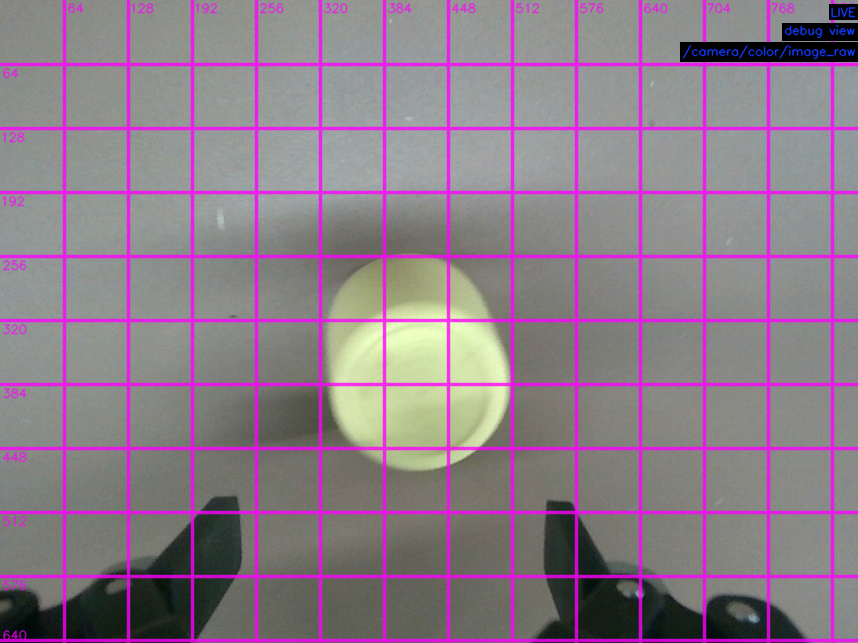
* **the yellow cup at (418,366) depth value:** 157 mm
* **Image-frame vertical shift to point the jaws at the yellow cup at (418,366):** up
